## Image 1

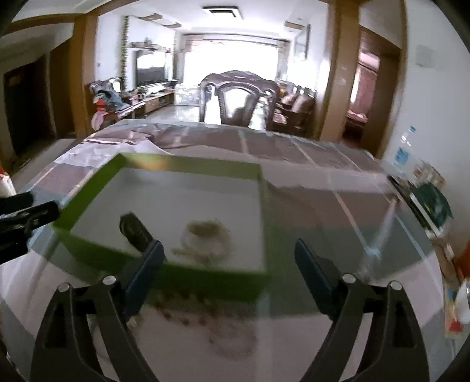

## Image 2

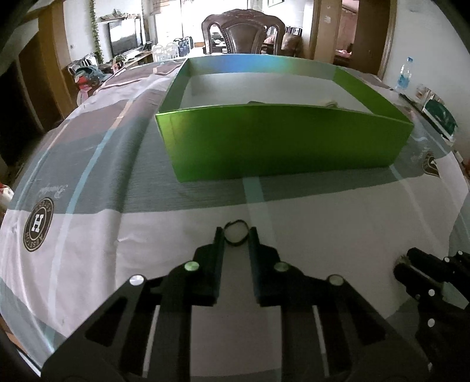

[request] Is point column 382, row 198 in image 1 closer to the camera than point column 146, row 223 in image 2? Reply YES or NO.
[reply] NO
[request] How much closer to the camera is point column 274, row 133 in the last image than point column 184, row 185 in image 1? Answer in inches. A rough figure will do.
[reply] 8
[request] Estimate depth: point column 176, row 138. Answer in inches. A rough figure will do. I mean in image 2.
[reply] 5
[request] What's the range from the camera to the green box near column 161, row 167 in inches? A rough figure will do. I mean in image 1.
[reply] 13
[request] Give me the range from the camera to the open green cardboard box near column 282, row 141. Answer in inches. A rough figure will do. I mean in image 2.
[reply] 5
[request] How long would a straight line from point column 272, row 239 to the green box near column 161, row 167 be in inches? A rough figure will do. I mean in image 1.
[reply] 9
